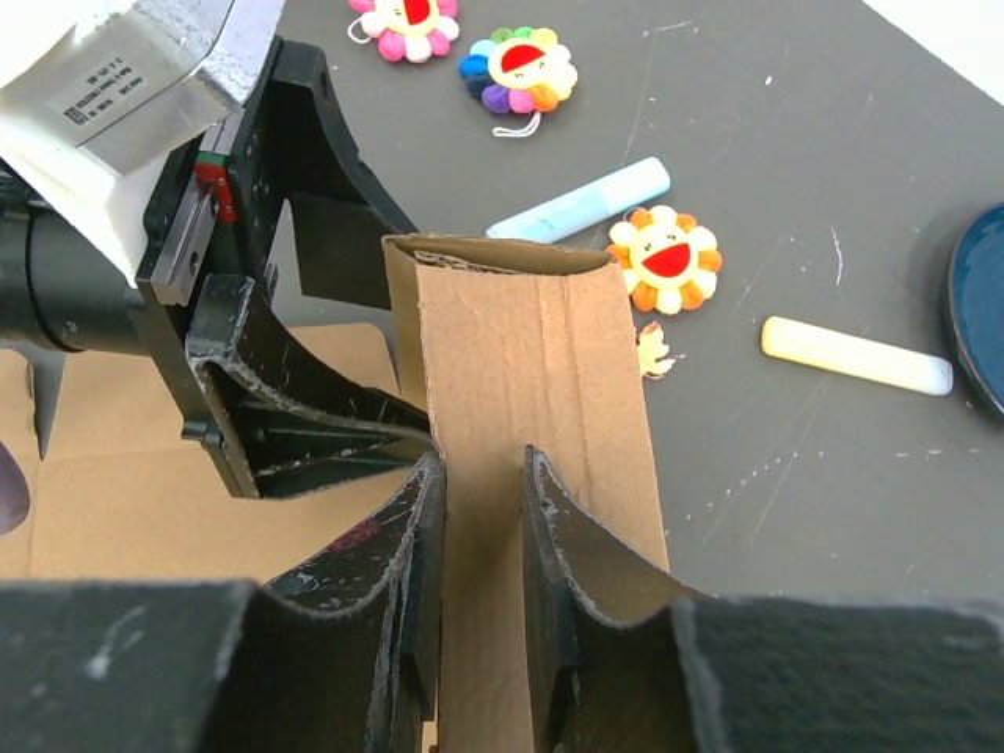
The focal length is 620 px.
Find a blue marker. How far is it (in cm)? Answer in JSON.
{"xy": [607, 196], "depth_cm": 36.4}
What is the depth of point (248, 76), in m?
0.115
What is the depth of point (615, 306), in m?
0.166
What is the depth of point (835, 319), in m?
0.380
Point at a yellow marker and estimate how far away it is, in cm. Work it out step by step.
Position in the image: (789, 341)
Opposite edges: (763, 334), (952, 379)
Apparent size = √((952 - 763)² + (379 - 334)²) = 194 px
True size ≈ 12.0 cm
Depth = focal length · true size / apparent size = 620 · 12.0 / 194 = 38.4 cm
